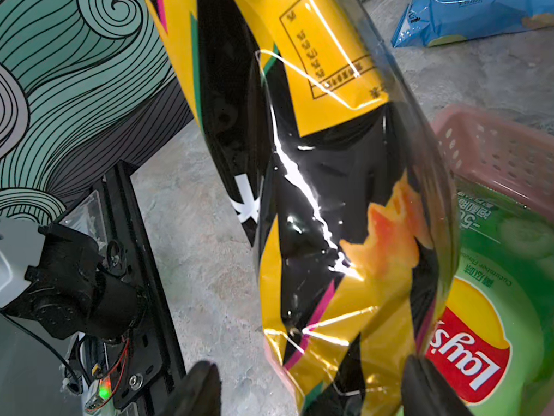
<question>closest to cam between the spot at pixel 144,389 and the spot at pixel 335,144?
A: the spot at pixel 144,389
B: the spot at pixel 335,144</question>
<answer>B</answer>
<question>closest to cam between the spot at pixel 492,281 and the spot at pixel 465,126?
A: the spot at pixel 492,281
B: the spot at pixel 465,126</question>
<answer>A</answer>
<question>closest to cam between the spot at pixel 533,257 and the spot at pixel 409,375?
A: the spot at pixel 409,375
B: the spot at pixel 533,257</question>
<answer>A</answer>
